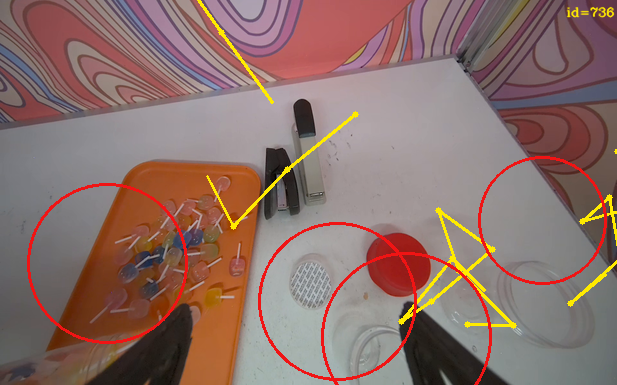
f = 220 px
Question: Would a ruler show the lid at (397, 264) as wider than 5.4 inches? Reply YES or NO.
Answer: NO

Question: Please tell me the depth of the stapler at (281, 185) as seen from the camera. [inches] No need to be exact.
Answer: 13 inches

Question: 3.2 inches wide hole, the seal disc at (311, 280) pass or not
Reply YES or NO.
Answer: YES

